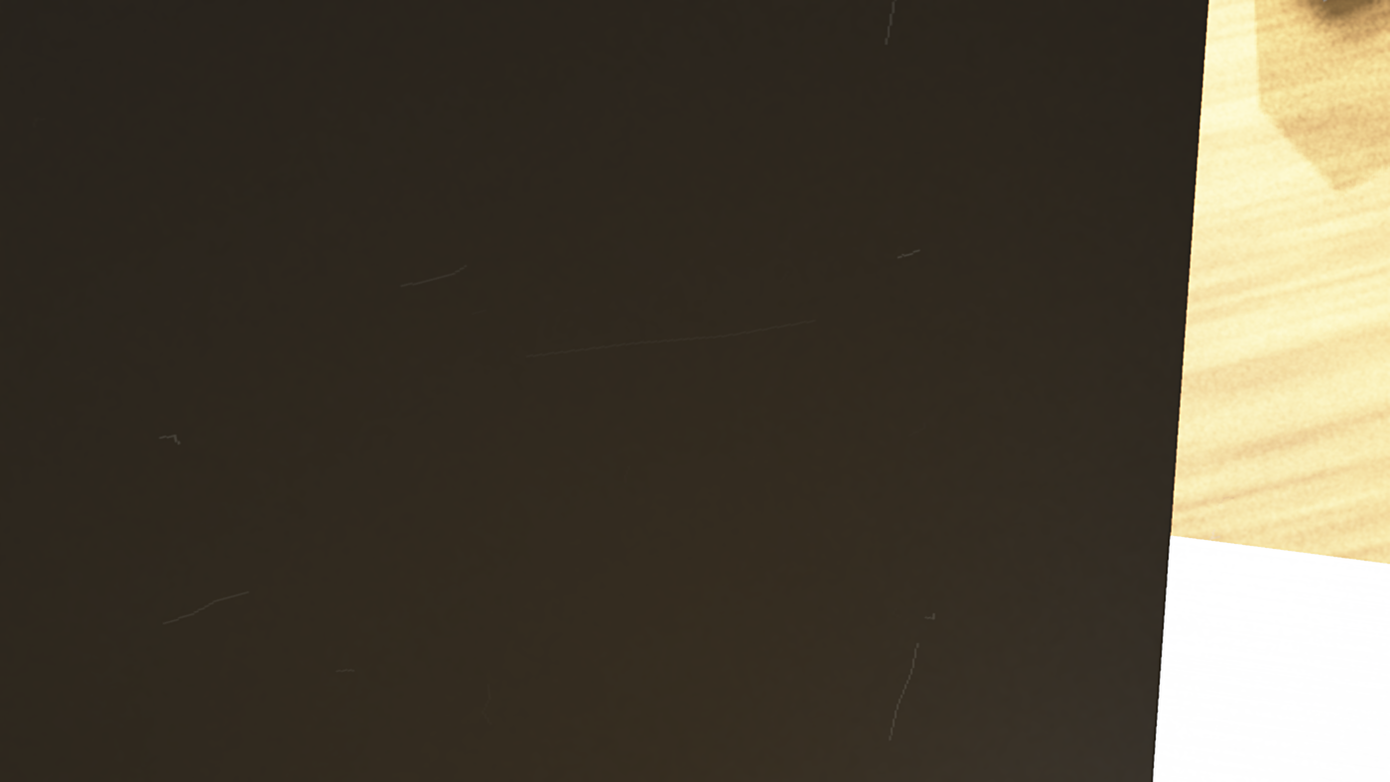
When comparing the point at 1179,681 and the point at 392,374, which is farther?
the point at 1179,681

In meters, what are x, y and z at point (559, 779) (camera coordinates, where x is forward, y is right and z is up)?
(0.701, -0.019, -0.054)

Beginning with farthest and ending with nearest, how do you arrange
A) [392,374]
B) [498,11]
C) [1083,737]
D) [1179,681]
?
[1179,681] > [1083,737] > [392,374] > [498,11]

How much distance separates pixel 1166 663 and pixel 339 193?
0.401 m

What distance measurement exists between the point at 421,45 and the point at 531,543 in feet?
0.331

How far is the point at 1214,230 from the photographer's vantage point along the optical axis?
3.366ft

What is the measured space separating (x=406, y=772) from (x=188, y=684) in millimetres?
43

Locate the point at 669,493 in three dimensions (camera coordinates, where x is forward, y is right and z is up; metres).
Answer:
(0.657, -0.003, -0.013)

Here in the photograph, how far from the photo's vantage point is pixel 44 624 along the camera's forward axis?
63.8 centimetres

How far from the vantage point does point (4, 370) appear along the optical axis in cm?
59.7

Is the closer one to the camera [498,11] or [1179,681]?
[498,11]

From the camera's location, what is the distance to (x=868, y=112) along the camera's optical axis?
1.996 ft

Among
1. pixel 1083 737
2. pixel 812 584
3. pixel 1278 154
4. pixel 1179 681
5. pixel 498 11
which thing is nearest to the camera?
pixel 498 11

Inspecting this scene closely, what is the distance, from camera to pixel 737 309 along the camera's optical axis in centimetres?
63.1

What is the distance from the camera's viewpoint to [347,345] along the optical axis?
2.010 ft

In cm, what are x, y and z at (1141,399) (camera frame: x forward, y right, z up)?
(67.3, 5.9, -0.1)

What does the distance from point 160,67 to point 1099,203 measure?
13.2 centimetres

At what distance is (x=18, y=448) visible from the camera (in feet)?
1.997

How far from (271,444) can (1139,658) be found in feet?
0.510

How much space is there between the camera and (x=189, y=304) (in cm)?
59.7

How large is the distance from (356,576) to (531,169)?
7.6 cm

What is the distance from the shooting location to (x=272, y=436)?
0.622m
